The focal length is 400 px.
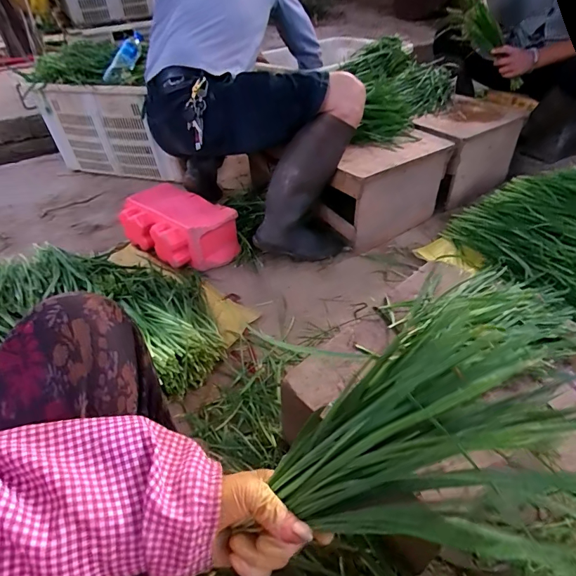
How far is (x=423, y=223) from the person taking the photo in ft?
4.197

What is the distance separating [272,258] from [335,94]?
1.494ft

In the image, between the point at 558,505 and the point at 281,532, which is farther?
the point at 558,505

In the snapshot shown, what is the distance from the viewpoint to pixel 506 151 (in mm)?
1355

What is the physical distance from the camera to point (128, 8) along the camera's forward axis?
187.8cm

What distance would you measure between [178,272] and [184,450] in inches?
31.63

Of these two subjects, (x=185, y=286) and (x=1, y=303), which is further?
(x=185, y=286)

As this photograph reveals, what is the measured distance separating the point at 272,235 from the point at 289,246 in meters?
0.056

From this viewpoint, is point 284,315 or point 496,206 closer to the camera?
point 284,315

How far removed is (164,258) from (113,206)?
1.409 feet

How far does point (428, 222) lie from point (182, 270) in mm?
792

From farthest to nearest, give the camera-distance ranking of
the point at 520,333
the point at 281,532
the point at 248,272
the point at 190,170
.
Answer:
the point at 190,170 → the point at 248,272 → the point at 520,333 → the point at 281,532

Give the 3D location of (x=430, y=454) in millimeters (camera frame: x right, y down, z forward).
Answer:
(111, 129, 309)

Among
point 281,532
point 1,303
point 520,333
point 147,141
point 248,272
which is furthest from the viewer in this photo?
point 147,141

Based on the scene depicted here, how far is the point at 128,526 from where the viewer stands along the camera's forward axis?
0.972ft

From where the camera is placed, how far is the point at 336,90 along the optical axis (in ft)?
3.283

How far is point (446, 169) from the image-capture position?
122.4cm

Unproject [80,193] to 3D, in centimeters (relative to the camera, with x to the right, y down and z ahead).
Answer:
(-78.1, -35.5, 149.7)

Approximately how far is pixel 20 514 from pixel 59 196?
148.4cm

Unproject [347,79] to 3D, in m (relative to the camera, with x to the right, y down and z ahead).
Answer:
(0.150, -0.529, 1.008)

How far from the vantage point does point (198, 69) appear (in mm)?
1038

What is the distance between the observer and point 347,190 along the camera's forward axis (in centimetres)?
104.1

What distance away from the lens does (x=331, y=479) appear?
0.316 metres
